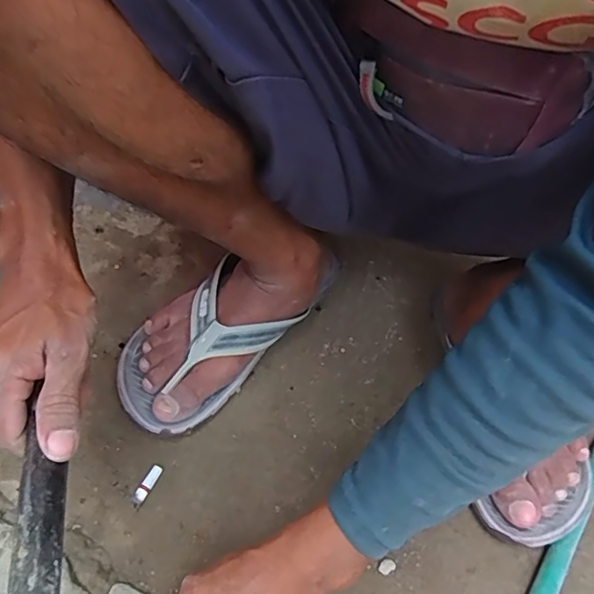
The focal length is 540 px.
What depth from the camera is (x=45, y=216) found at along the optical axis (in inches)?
13.54

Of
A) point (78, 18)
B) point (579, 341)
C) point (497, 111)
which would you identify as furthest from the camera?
point (497, 111)

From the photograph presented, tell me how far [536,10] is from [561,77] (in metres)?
0.067

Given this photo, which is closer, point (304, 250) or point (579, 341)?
point (579, 341)

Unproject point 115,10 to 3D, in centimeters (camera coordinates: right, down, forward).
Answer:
(-7.4, -11.3, 22.8)

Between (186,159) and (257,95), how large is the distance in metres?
0.049

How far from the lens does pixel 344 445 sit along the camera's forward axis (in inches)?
19.08

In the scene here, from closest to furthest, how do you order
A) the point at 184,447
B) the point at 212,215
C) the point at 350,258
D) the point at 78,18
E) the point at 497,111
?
the point at 78,18 < the point at 497,111 < the point at 212,215 < the point at 184,447 < the point at 350,258

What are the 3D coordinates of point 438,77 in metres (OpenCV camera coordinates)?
(0.078, -0.120, 0.327)

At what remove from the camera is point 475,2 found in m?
0.269

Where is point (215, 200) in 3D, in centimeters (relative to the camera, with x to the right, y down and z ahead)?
(-5.7, -6.4, 38.0)

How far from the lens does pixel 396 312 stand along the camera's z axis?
1.946 ft

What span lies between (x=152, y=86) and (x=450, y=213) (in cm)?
26.3

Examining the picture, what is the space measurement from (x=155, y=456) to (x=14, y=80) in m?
0.320

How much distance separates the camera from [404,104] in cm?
34.9

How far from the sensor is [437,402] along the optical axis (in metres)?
0.309

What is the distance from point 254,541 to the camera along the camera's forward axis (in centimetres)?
41.8

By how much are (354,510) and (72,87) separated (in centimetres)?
25.8

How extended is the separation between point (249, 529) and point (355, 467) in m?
0.155

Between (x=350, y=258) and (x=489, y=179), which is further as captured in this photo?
(x=350, y=258)

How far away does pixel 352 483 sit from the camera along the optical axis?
31.3 centimetres

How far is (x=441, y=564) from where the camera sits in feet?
1.372

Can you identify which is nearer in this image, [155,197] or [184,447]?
[155,197]
